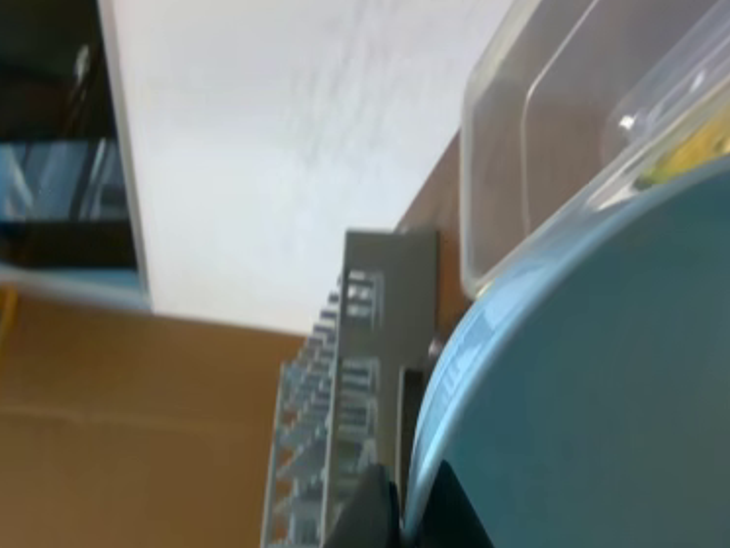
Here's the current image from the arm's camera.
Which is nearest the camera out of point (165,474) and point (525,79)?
point (525,79)

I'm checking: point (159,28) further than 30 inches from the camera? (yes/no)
No

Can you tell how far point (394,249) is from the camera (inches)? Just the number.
26.7

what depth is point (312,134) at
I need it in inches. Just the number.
28.2

